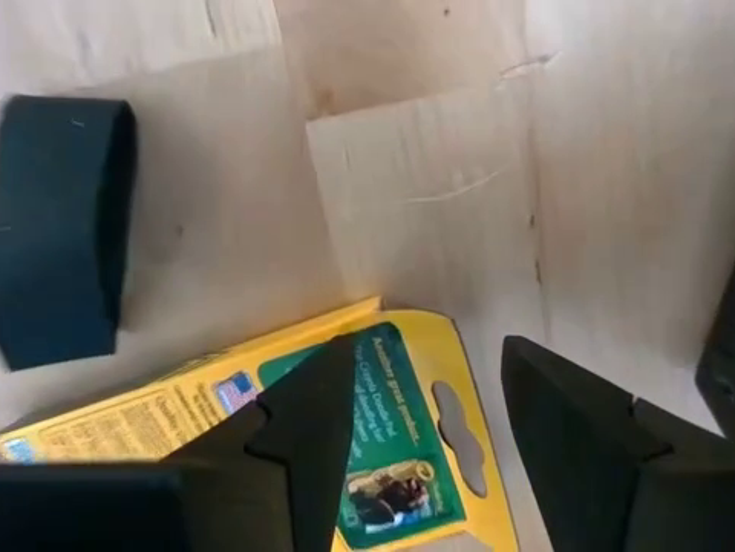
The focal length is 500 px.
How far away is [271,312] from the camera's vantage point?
0.12 m

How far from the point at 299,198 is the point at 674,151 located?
3.27 inches

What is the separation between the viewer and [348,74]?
100mm

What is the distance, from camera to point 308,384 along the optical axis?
0.08 meters

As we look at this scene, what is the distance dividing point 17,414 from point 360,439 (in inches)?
3.47

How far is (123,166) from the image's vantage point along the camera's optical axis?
0.329 ft

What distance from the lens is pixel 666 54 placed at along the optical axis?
9.8cm

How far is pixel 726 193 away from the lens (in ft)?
0.36

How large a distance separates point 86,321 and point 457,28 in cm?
9.3

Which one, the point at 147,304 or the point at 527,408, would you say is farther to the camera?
the point at 147,304

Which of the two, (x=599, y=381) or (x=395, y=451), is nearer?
(x=599, y=381)

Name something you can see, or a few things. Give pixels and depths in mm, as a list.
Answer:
- crayon box (388, 407): 115 mm
- black clip (54, 230): 92 mm

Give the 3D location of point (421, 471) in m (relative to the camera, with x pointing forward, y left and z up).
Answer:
(0.122, -0.014, -0.048)

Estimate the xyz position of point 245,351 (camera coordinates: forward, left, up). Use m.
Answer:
(0.113, 0.027, -0.017)

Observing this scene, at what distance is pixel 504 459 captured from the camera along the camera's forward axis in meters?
0.14

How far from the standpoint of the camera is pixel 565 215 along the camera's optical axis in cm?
11.1

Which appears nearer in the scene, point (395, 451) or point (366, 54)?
point (366, 54)

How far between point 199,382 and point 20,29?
3.08 inches
